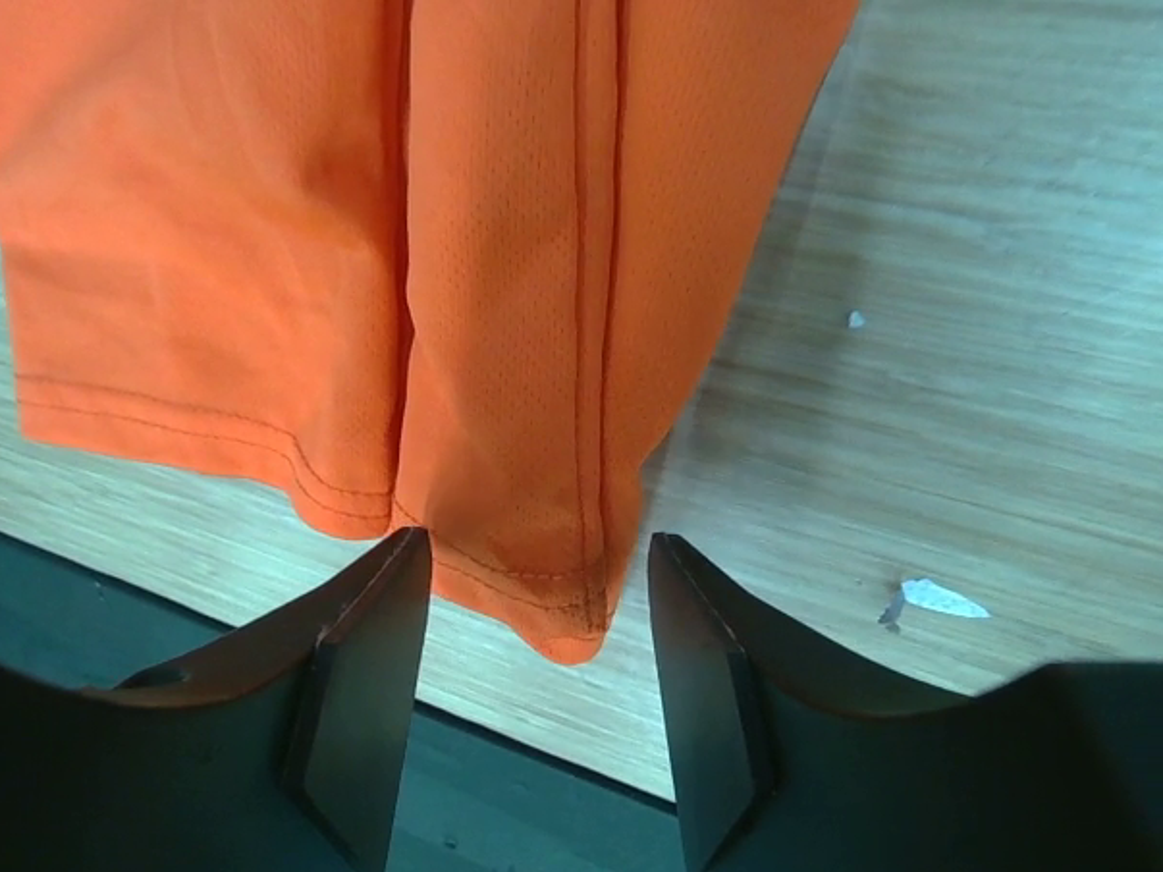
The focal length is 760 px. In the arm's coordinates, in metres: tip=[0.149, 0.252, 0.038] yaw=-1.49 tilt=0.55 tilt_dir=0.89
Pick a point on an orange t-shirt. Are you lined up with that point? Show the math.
Orange t-shirt: pixel (398, 261)
Where the gripper would land: (534, 553)
Offset right in the image ≈ -0.036 m
Offset up in the image ≈ 0.050 m
Image right, in the arm's axes = (cos(yaw), sin(yaw)) = (cos(-1.49), sin(-1.49)) = (0.081, -0.997)
Image up, in the arm's axes = (-sin(yaw), cos(yaw)) = (0.997, 0.081)
Move = offset right × image right + offset up × image up = -0.036 × (0.081, -0.997) + 0.050 × (0.997, 0.081) = (0.047, 0.040) m
Goal = tip + move = (0.149, 0.252) + (0.047, 0.040) = (0.196, 0.292) m
Distance to move = √(0.047² + 0.040²) = 0.062 m
Lined up (within 0.02 m)? 0.062 ≥ 0.02, so no
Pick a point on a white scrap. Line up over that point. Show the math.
White scrap: pixel (920, 593)
Where the gripper would land: (534, 553)
Offset right in the image ≈ 0.072 m
Offset up in the image ≈ -0.009 m
Image right, in the arm's axes = (cos(yaw), sin(yaw)) = (cos(-1.49), sin(-1.49)) = (0.081, -0.997)
Image up, in the arm's axes = (-sin(yaw), cos(yaw)) = (0.997, 0.081)
Move = offset right × image right + offset up × image up = 0.072 × (0.081, -0.997) + (-0.009) × (0.997, 0.081) = (-0.003, -0.073) m
Goal = tip + move = (0.149, 0.252) + (-0.003, -0.073) = (0.146, 0.179) m
Distance to move = √((-0.003)² + (-0.073)²) = 0.073 m
Lined up before the move (within 0.02 m)? 0.073 ≥ 0.02, so no
